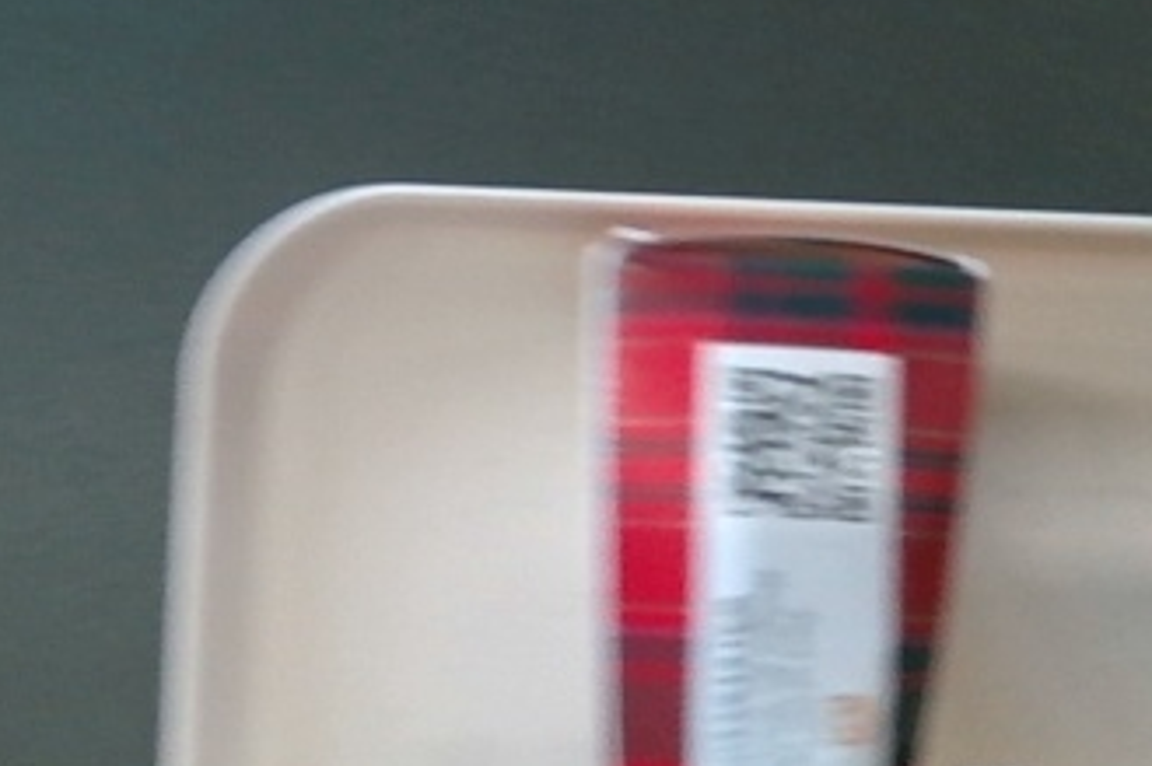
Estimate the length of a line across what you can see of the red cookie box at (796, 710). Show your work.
Actual size ≈ 3.1 cm
Opposite edges: (612, 698), (920, 719)
Size in the image = sqrt((920 - 612)^2 + (719 - 698)^2) = 309 px
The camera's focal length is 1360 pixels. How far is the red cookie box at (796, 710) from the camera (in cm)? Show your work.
Depth = focal length * actual size / size in the image = 1360 * 3.1 / 309 = 13.6 cm
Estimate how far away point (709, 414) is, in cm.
13.7
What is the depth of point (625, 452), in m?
0.141
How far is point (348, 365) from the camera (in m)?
0.234
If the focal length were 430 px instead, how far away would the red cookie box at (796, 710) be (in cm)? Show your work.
Depth = focal length * actual size / size in the image = 430 * 3.1 / 309 = 4.3 cm
